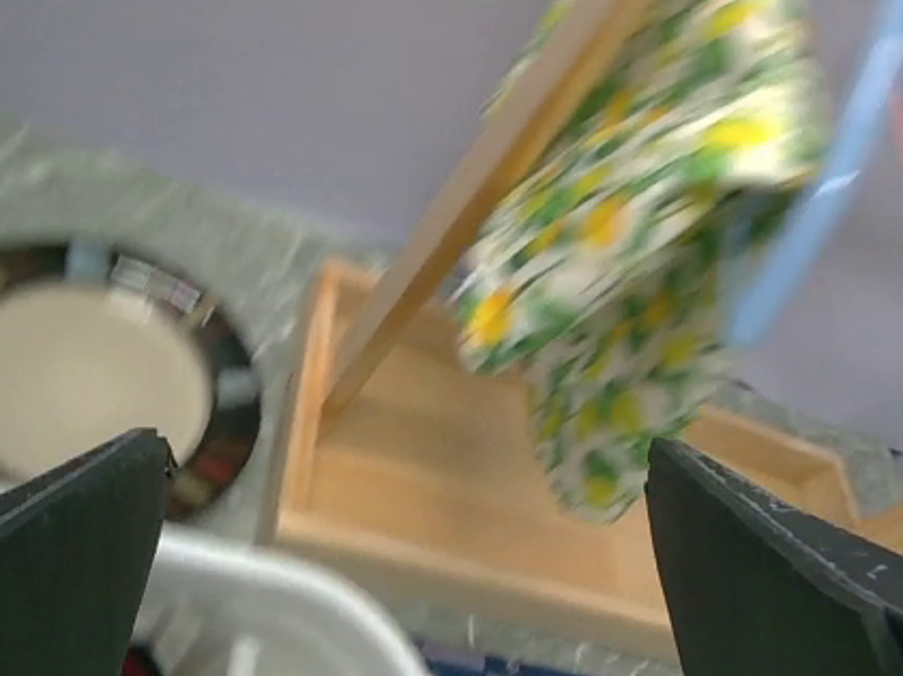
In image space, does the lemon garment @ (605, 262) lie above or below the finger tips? In the picture, the lemon garment @ (605, 262) is above the finger tips.
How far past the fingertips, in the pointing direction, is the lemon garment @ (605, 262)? Still 0.118 metres.
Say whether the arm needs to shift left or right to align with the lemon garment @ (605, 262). Going by the photo, right.
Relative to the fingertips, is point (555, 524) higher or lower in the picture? In the picture, point (555, 524) appears lower than the fingertips.
